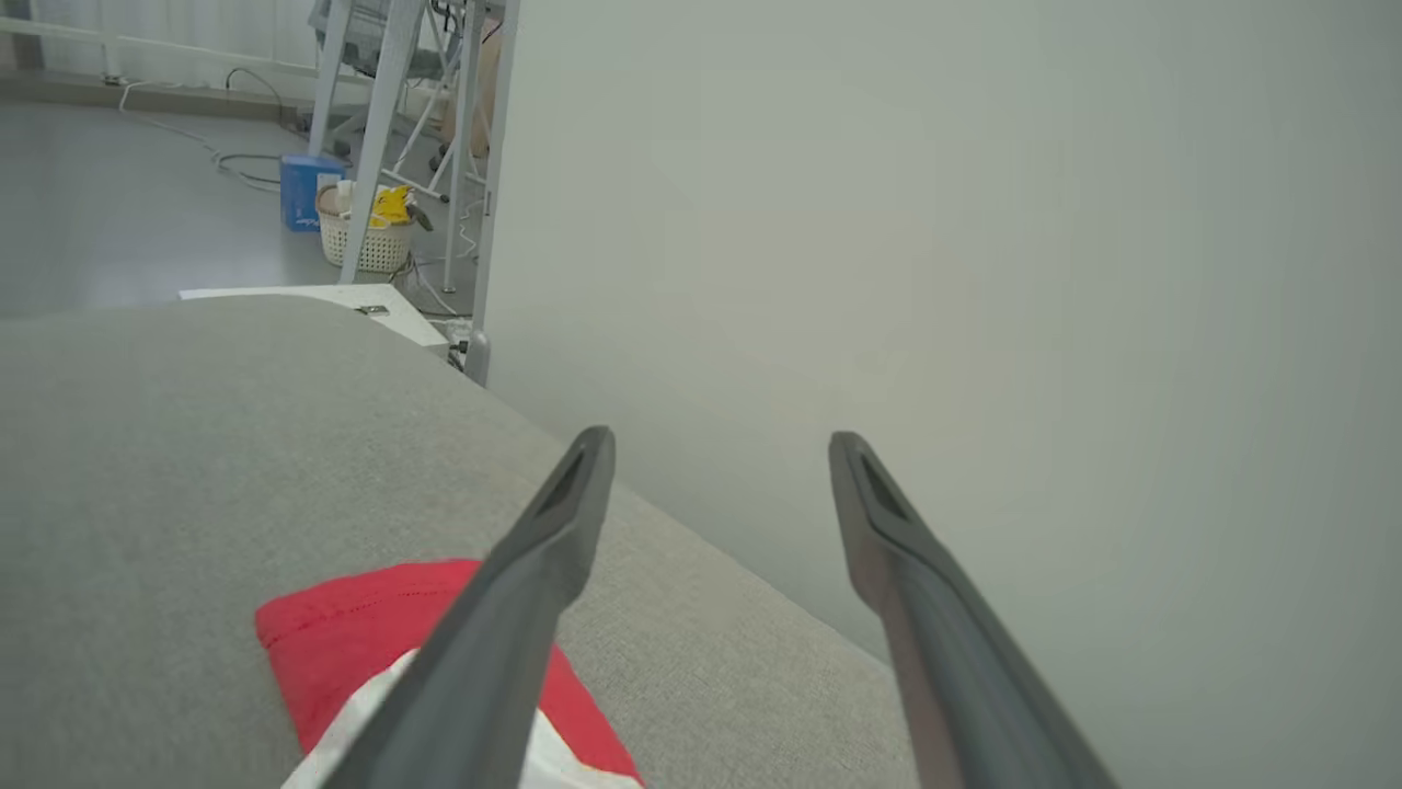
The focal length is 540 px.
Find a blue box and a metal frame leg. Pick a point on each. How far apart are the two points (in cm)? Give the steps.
Blue box: pixel (309, 171), depth ≈ 147.6 cm
Metal frame leg: pixel (401, 53), depth ≈ 98.9 cm
Offset in the image plane ≈ 53.4 cm
Depth offset = 147.6 - 98.9 = 48.7 cm
Total distance = √(offset in the image plane² + depth offset²) = √(53.4² + 48.7²) = 72.3 cm
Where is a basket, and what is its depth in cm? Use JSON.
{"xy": [387, 239], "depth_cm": 139.4}
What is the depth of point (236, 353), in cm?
43.4
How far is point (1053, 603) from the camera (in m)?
0.47
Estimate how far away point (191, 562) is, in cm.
27.0
